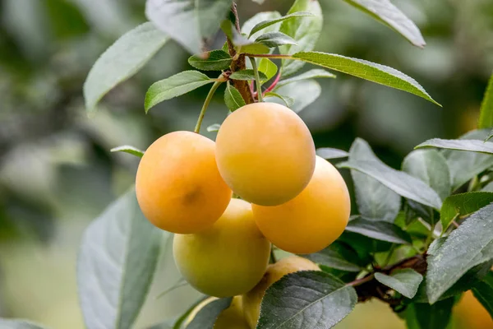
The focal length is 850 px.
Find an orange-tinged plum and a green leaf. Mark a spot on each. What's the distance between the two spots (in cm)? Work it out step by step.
Orange-tinged plum: pixel (265, 153), depth ≈ 28.5 cm
Green leaf: pixel (365, 71), depth ≈ 29.4 cm
Difference in the image plane ≈ 4.5 cm
Depth difference = 29.4 − 28.5 = 0.9 cm
Straight-line distance = √(difference in the image plane² + depth difference²) = √(4.5² + 0.9²) = 4.6 cm
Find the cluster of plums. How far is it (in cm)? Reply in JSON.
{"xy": [262, 203], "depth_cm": 29.4}
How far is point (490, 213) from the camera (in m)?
0.300
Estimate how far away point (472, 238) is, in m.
0.290
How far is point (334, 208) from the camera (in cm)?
31.5
